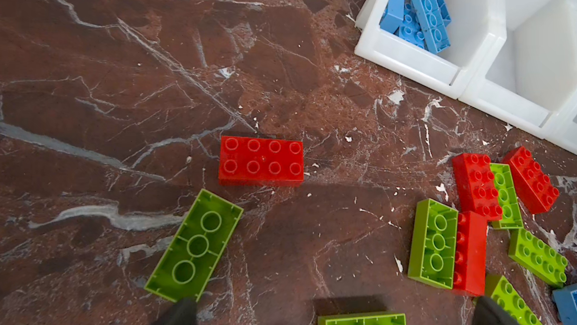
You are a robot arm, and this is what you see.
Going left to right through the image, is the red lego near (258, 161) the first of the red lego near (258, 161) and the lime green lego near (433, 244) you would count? yes
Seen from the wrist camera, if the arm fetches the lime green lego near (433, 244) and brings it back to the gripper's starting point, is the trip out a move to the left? no
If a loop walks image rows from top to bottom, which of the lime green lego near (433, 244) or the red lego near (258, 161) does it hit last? the lime green lego
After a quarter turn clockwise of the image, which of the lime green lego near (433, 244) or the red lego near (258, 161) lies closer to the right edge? the red lego
